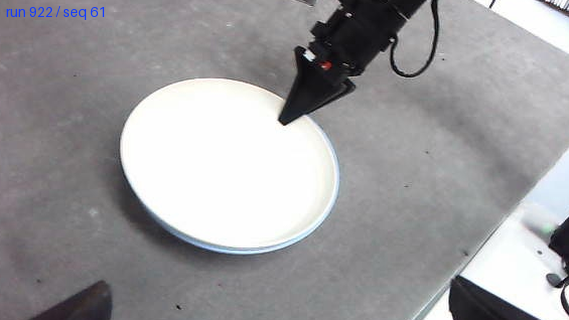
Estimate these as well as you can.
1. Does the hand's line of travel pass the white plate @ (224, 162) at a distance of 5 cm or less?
no
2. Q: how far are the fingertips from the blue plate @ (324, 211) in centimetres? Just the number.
34
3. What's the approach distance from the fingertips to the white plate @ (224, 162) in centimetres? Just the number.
36
